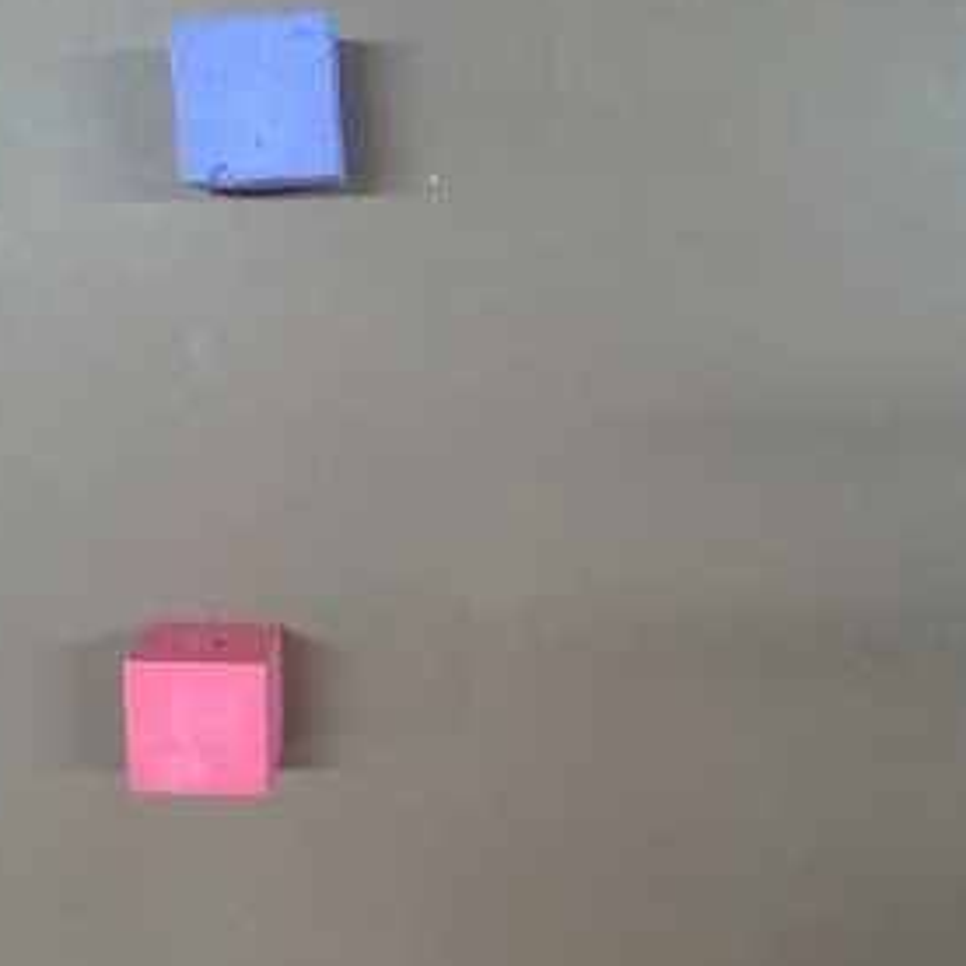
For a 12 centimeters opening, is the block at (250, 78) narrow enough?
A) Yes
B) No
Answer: A) Yes
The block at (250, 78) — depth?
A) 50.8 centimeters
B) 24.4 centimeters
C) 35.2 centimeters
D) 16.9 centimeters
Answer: A) 50.8 centimeters
